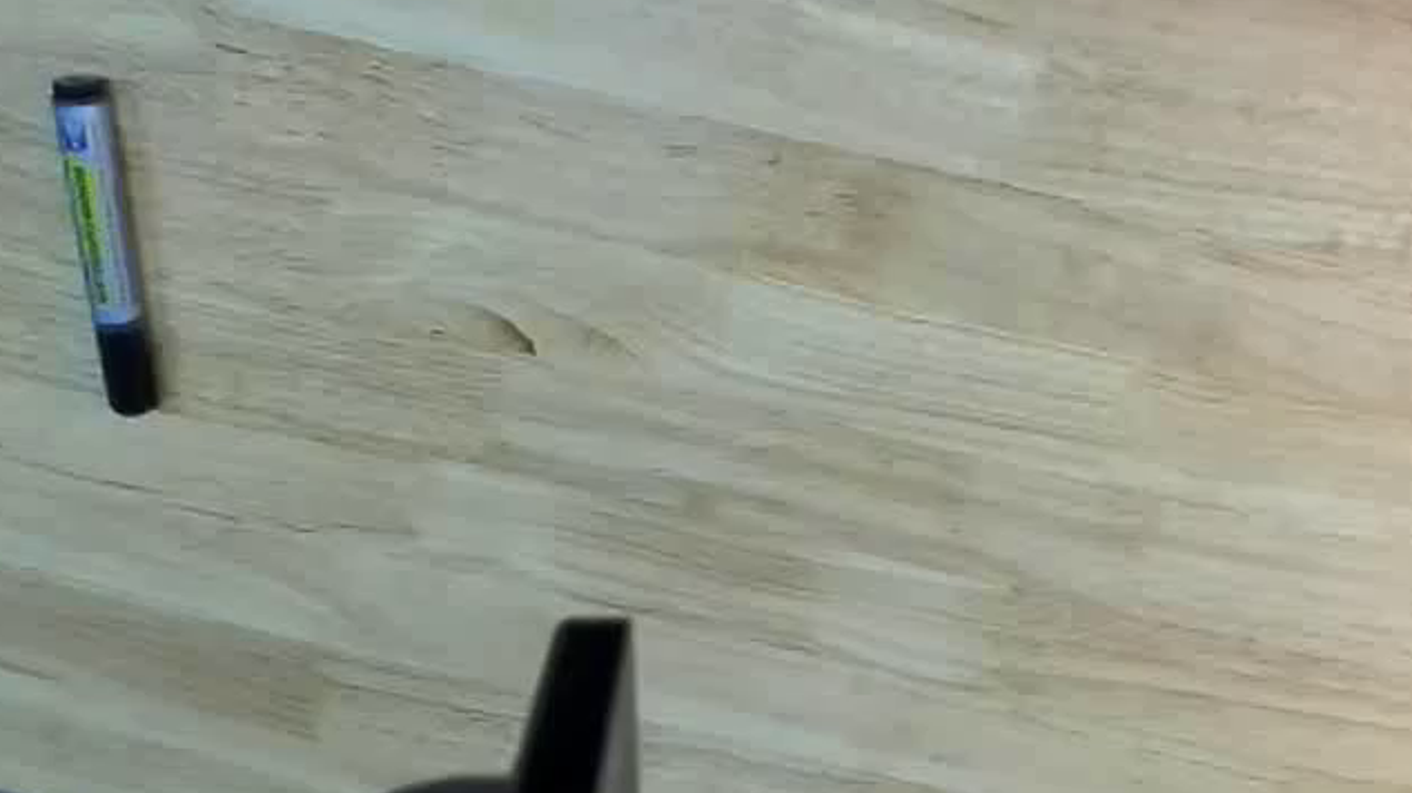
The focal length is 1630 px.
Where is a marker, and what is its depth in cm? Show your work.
Position in the image: (103, 243)
Opposite edges: (77, 76), (134, 414)
Apparent span = sqrt((134 - 77)**2 + (414 - 76)**2) = 343 px
True span ~ 12.9 cm
Depth = focal length * true span / apparent span = 1630 * 12.9 / 343 = 61.3 cm
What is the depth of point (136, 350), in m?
0.624
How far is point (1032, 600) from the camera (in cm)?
63.3
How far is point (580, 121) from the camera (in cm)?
57.1
